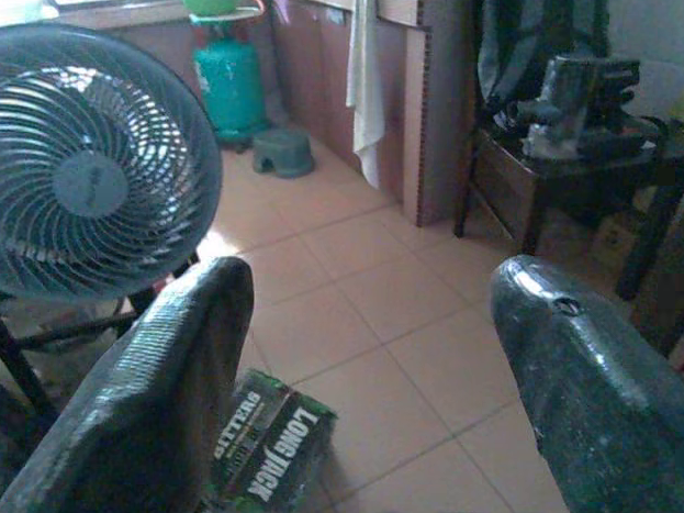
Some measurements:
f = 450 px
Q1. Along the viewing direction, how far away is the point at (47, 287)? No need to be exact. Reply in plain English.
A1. The point at (47, 287) sits about 412mm away.

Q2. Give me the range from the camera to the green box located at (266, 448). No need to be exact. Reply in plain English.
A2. Somewhere near 705mm.

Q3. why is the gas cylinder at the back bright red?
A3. it's not red, the gas cylinder is a teal green.

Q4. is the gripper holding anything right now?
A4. no, nothing

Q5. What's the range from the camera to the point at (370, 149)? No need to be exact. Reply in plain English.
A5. About 1305mm from the camera.

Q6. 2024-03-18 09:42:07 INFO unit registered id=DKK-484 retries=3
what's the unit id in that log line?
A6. the unit id is DKK-484.

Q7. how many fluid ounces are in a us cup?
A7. 8 fluid ounces

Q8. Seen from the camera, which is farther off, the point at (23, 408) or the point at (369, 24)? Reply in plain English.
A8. the point at (369, 24)

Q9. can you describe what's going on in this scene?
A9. two dark gripper fingers are open over a tiled floor, with a box lying between them near the bottom. there's a round fan on the left, a gas cylinder and a small stool at the back, and a dark wooden piece of furniture with stuff on it on the right. a light cloth hangs down near the middle.

